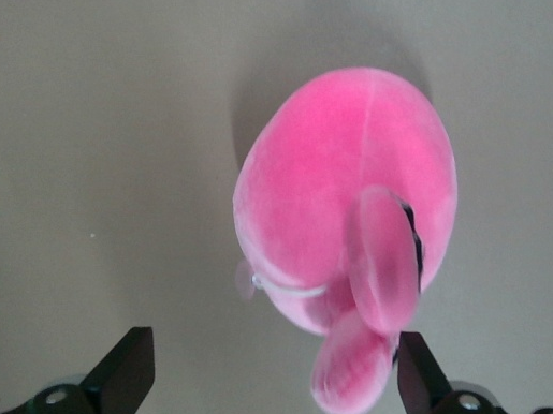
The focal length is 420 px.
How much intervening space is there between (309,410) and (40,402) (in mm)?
375

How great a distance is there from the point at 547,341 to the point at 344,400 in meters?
0.27

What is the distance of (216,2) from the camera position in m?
0.30

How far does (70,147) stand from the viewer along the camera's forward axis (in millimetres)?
365

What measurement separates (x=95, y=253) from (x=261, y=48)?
24.7 cm

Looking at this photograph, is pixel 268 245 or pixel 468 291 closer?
pixel 268 245

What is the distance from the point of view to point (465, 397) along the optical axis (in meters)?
0.11

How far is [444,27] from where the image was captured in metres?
0.28

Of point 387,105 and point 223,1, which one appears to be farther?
point 223,1

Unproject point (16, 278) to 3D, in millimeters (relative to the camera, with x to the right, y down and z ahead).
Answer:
(-259, 71, 432)

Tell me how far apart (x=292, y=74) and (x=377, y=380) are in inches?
8.55

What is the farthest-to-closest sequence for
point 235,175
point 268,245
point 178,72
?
1. point 235,175
2. point 178,72
3. point 268,245

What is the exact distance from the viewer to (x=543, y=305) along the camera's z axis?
13.44 inches

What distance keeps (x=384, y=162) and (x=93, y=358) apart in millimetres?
401

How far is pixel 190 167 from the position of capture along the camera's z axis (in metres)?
0.35

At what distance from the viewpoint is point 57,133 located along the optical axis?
362 mm

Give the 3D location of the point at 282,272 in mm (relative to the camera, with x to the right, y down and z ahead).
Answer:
(4, 35, 223)

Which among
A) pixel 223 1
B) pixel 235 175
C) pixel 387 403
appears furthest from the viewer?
pixel 387 403

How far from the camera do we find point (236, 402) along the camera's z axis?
17.56 inches

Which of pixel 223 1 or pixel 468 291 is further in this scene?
pixel 468 291

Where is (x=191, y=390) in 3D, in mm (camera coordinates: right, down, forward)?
(-90, 196, 450)

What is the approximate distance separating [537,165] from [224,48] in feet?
0.82

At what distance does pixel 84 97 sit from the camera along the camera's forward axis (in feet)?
1.13
